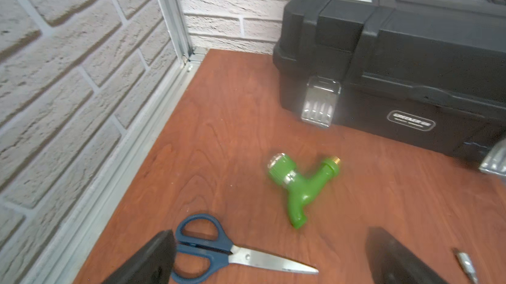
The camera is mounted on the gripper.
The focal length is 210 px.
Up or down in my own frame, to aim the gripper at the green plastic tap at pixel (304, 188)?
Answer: down
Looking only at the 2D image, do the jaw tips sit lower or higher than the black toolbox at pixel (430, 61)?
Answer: lower
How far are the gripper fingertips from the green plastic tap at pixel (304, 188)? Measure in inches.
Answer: 7.0
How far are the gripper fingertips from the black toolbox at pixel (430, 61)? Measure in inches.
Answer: 10.1
